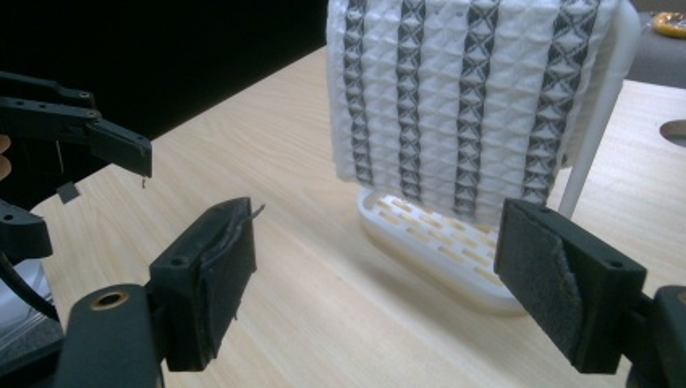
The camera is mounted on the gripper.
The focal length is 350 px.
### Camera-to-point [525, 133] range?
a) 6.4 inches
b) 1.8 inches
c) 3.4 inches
a

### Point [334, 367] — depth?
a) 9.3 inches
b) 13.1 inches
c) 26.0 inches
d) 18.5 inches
a

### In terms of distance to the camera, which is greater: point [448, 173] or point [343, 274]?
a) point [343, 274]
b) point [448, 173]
a

